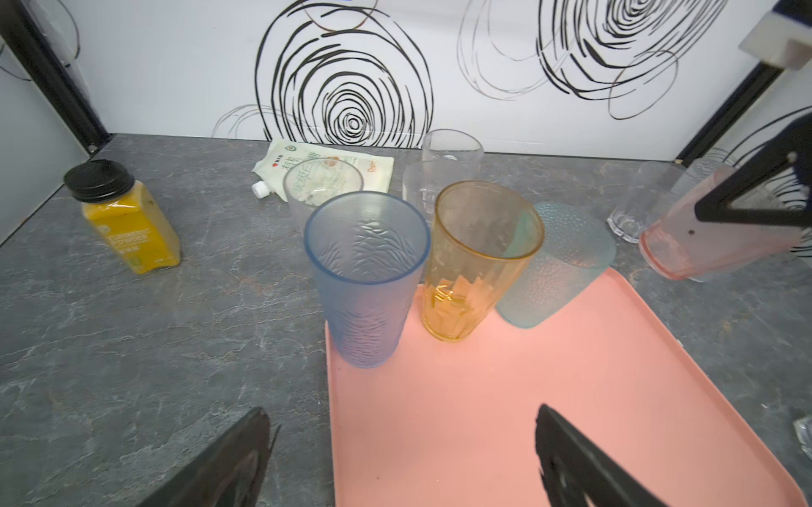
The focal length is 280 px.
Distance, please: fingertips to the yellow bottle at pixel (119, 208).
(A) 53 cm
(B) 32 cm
B

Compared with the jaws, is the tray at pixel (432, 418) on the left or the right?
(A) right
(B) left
A

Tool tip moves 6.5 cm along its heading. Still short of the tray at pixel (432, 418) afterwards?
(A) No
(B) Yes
B

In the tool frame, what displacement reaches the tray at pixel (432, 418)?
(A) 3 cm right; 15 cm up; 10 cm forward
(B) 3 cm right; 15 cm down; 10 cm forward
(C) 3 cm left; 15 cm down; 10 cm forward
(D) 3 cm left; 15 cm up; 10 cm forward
B

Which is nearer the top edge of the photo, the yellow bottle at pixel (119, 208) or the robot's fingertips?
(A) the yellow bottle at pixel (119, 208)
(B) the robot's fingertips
A

